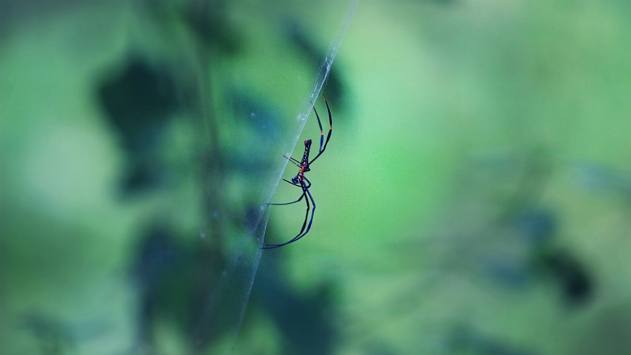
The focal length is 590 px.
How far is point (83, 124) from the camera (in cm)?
37.0
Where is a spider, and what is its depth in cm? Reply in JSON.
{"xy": [304, 180], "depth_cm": 38.9}
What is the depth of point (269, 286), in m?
0.41
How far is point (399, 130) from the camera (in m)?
0.40
